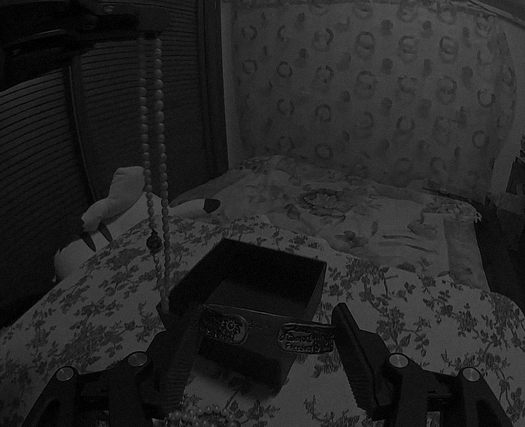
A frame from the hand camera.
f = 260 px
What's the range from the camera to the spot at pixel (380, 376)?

0.062 metres.

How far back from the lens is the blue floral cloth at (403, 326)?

0.242 metres.

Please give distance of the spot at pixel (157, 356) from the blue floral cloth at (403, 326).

0.268 metres.

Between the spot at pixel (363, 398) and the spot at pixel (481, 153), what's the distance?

2.155 metres.

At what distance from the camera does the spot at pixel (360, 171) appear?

2.010 metres.

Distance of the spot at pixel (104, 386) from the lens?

0.057 metres.

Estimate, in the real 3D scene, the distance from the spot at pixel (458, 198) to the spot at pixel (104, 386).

2.166 metres.

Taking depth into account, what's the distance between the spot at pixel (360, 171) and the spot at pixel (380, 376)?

2.126 metres.

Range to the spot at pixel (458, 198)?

1.581 metres.

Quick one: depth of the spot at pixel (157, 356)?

0.073 metres.

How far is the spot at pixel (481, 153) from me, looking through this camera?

1.410 metres.

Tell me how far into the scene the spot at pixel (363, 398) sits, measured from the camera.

0.061 metres.

